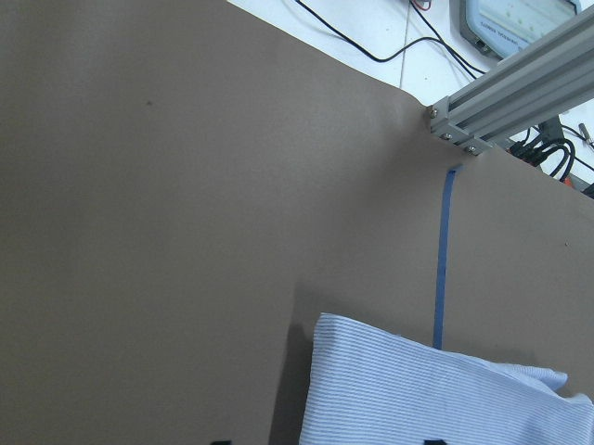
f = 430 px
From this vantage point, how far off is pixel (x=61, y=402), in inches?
About 9.3 in.

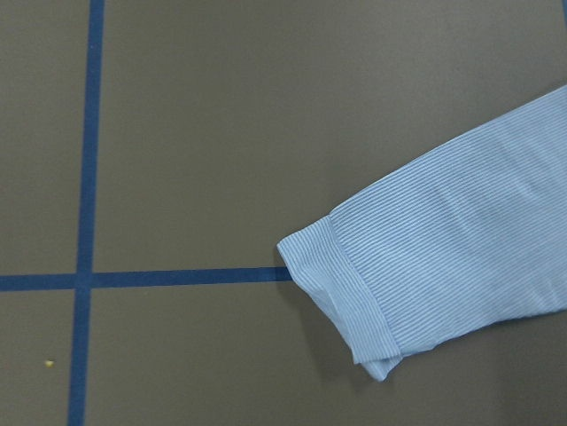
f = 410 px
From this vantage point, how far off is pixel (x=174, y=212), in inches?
About 11.3 in.

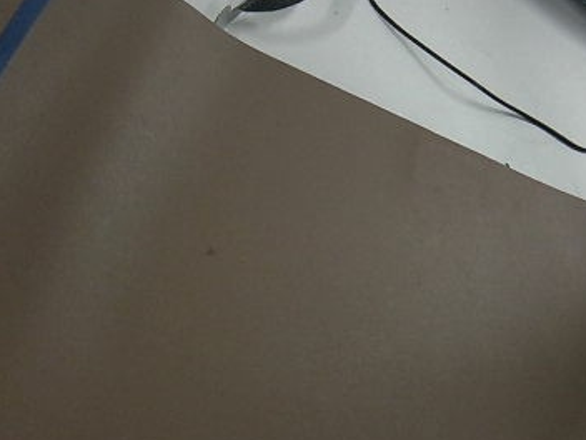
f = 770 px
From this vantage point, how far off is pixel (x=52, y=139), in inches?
About 13.2 in.

